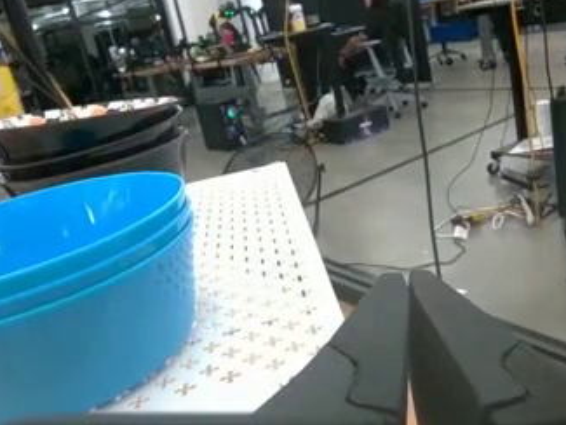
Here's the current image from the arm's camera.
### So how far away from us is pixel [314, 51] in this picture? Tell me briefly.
Estimated at 4.55 m.

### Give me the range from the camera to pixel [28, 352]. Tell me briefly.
The depth is 0.18 m.

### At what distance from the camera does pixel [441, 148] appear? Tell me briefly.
Looks like 4.05 m.

